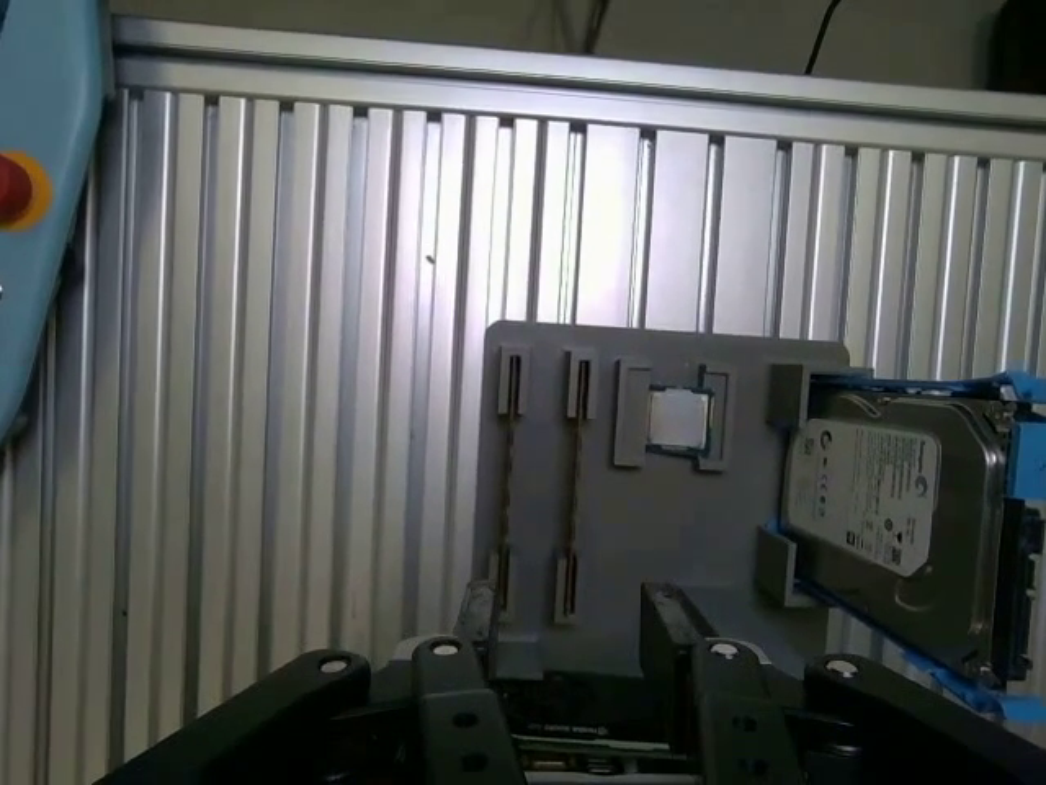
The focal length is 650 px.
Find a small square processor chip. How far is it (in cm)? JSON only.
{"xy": [679, 421], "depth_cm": 35.2}
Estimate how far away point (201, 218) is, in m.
0.350
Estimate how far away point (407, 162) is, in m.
0.354
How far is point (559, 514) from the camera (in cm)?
36.0
